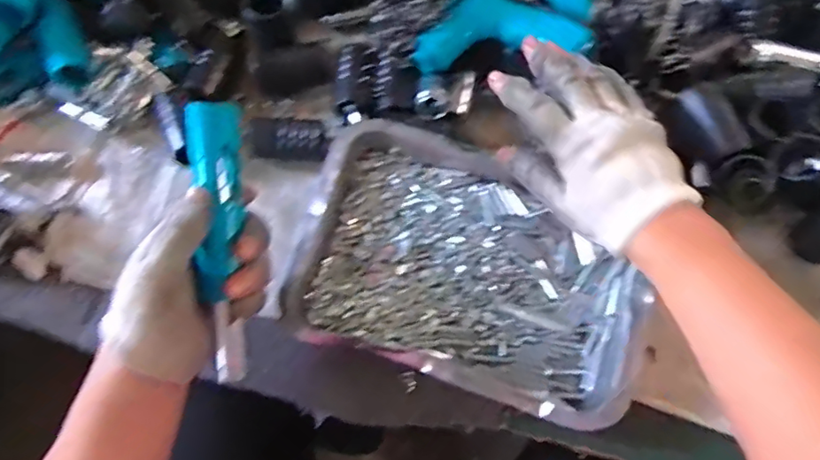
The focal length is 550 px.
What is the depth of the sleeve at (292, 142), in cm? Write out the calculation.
Edges: (244, 137), (331, 140)
True size: about 7.1 cm
Size in pixels = sqrt((331 - 244)^2 + (140 - 137)^2) = 87 px
Distance = focal length * true size / size in pixels = 550 * 7.1 / 87 = 44.9 cm
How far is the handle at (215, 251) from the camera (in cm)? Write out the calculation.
Edges: (211, 101), (226, 384)
True size: about 17.4 cm
Size in pixels = sqrt((226 - 211)^2 + (384 - 101)^2) = 283 px
Distance = focal length * true size / size in pixels = 550 * 17.4 / 283 = 33.8 cm
